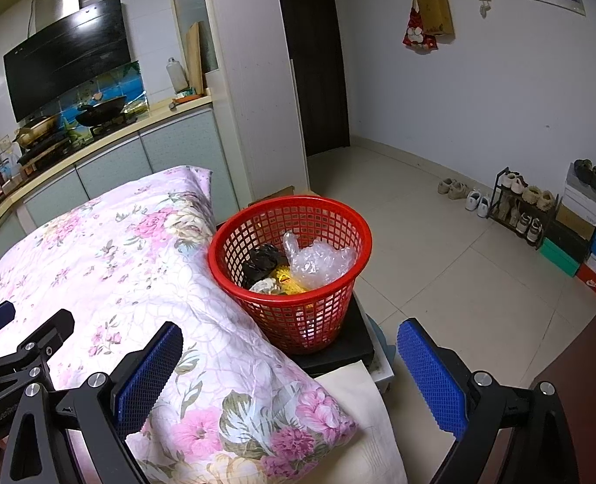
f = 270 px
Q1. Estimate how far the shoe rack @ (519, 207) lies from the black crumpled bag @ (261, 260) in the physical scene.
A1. My estimate is 1534 millimeters.

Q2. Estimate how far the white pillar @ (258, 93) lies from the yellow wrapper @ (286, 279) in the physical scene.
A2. My estimate is 931 millimeters.

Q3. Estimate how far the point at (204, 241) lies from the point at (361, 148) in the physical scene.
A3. My estimate is 2336 millimeters.

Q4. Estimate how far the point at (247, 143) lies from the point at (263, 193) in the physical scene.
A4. My estimate is 270 millimeters.

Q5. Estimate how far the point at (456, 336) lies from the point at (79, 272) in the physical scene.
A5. My estimate is 1131 millimeters.

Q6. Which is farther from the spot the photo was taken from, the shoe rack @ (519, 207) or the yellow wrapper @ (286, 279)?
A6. Looks like the shoe rack.

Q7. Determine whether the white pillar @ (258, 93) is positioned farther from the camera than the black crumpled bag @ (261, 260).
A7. Yes

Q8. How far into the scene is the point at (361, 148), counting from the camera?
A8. The camera is 2381 millimeters from the point at (361, 148).

